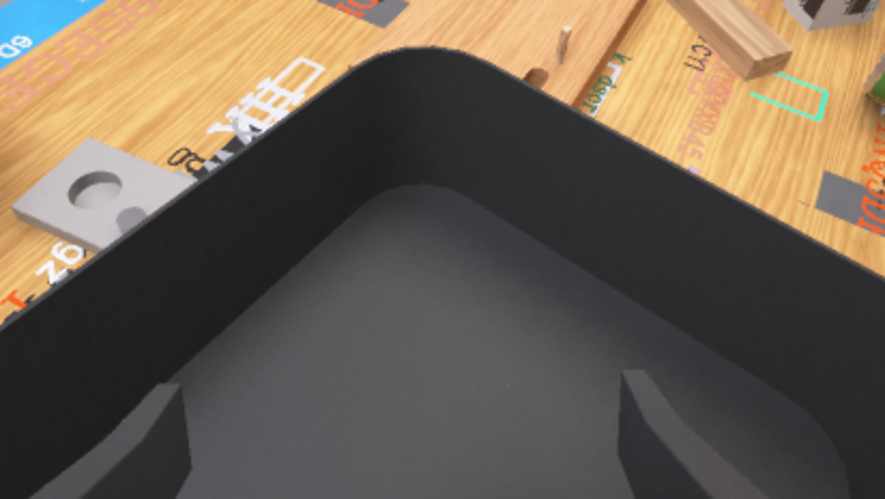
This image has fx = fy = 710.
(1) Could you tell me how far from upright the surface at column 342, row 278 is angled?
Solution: 90 degrees
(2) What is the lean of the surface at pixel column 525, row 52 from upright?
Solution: 90 degrees
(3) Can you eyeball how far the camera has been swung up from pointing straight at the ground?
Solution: 35 degrees
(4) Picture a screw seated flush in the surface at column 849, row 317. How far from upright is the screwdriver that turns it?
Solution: 90 degrees
